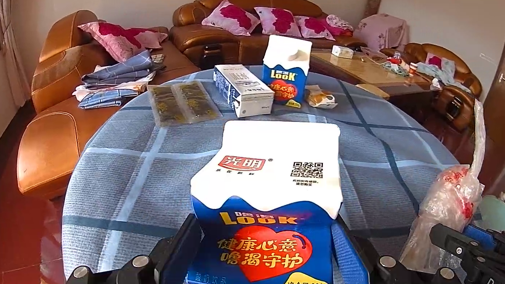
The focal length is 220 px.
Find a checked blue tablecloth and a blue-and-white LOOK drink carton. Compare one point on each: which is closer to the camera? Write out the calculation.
Checked blue tablecloth: at (125, 184), depth ≈ 19.7 cm
Blue-and-white LOOK drink carton: at (269, 209), depth ≈ 10.0 cm
Comparison: 10.0 < 19.7
Closer to the camera: blue-and-white LOOK drink carton
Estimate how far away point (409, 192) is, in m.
0.236
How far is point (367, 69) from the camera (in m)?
1.284
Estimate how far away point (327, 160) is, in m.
0.115
